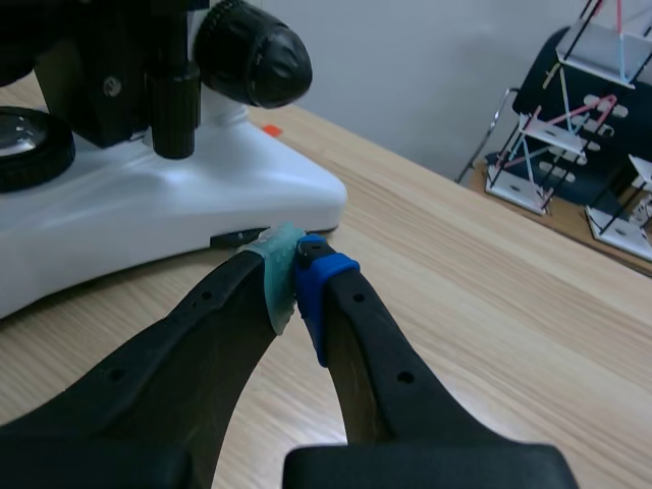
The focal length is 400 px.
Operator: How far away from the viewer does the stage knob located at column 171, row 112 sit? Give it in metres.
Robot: 0.195m.
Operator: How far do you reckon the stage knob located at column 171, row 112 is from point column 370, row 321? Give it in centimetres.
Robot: 16.4cm.
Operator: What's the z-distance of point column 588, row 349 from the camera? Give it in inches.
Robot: 11.9in.
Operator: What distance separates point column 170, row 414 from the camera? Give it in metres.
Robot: 0.071m.
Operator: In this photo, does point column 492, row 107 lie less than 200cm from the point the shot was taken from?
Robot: Yes.
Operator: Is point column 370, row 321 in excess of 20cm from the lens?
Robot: No.
